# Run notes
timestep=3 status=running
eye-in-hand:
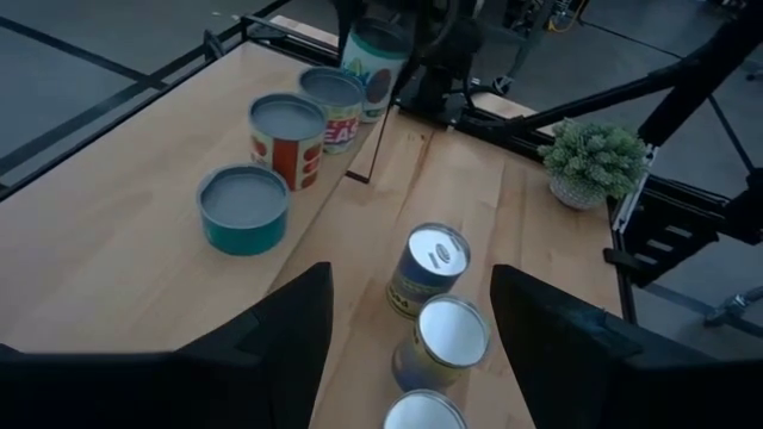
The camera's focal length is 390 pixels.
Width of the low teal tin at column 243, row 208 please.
0.060 m.
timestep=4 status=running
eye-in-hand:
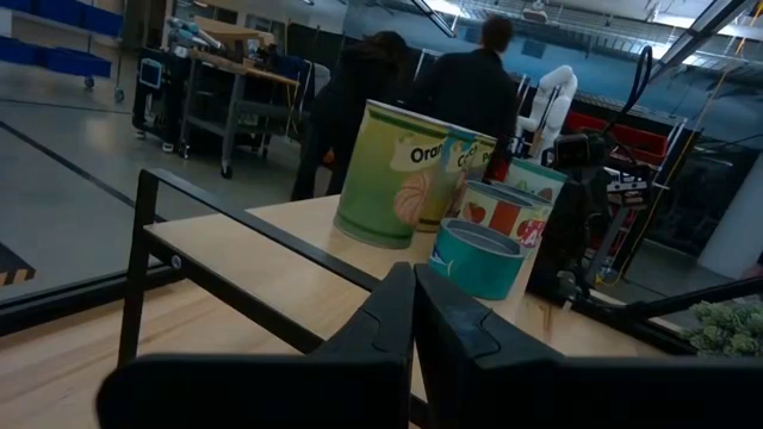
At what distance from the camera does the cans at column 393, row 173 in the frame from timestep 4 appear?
0.275 m.
